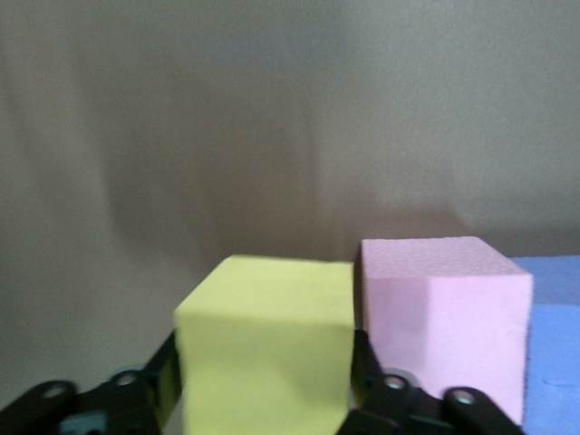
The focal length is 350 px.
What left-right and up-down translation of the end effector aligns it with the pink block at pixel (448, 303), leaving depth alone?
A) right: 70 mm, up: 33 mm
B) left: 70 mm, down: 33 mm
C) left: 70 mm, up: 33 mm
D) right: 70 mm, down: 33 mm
A
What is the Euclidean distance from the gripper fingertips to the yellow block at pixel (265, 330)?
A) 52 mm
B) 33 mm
A
